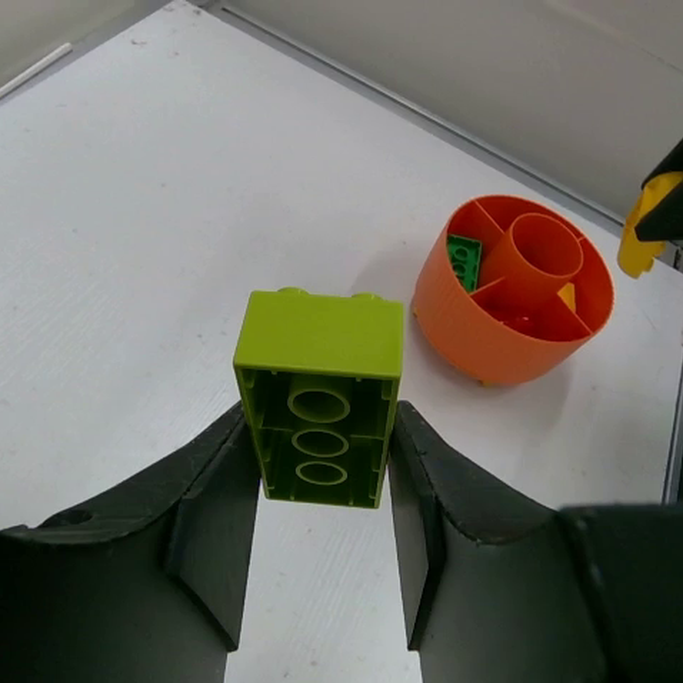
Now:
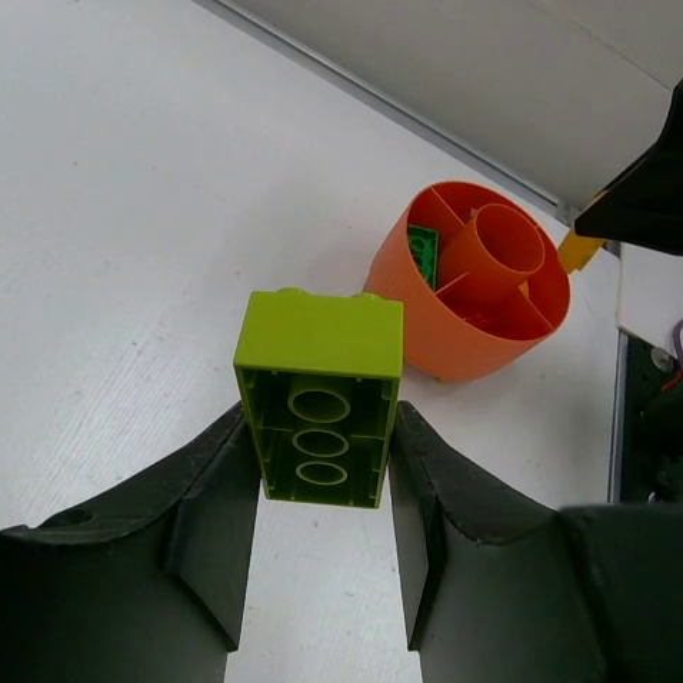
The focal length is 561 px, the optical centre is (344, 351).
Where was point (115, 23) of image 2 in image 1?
[203, 71]
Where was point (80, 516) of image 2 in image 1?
on the gripper
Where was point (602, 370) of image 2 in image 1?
[662, 386]
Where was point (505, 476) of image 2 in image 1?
[547, 481]
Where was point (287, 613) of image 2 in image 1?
[318, 586]
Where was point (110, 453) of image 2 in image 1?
[170, 430]
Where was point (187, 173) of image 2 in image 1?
[256, 194]
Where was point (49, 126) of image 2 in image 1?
[142, 157]
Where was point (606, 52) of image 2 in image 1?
[667, 70]
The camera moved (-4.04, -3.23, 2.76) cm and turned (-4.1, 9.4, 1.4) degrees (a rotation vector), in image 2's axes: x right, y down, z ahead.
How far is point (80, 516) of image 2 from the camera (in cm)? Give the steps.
In image 1: it moves with the camera, so can't triangulate
Depth ~ 7.3 cm
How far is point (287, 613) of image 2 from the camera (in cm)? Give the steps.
In image 1: (318, 586)
Lens distortion: small
Corrected for the turn = (318, 586) rotated by (4.1, -9.4, -1.4) degrees = (231, 546)
Parallax in y = 546 - 613 = -67 px
Pixels from centre = 546 - 351 = 195 px
Depth = (focal length * move down - pixels from centre * move ahead) / parallax = (561 * (-3.23) - 195 * 2.76) / (-67) = (-1812.03 - 538.2) / (-67) = -2350.23 / (-67) = 35.1 cm
